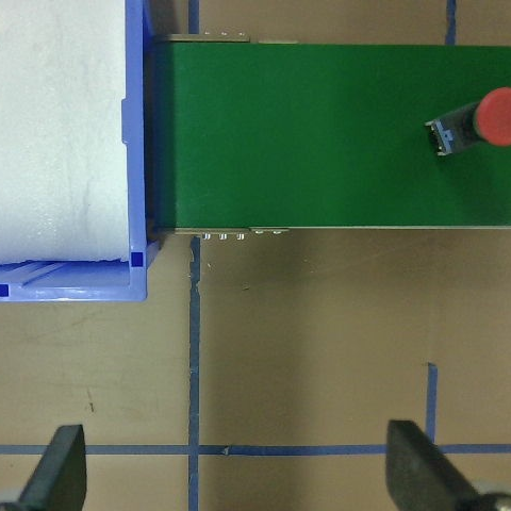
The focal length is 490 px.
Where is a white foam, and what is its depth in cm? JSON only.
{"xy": [35, 66], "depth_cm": 43.2}
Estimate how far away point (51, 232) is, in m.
0.444
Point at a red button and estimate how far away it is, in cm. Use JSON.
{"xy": [504, 111], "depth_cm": 32.5}
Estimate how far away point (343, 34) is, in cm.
46.7
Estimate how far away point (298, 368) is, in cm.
49.2
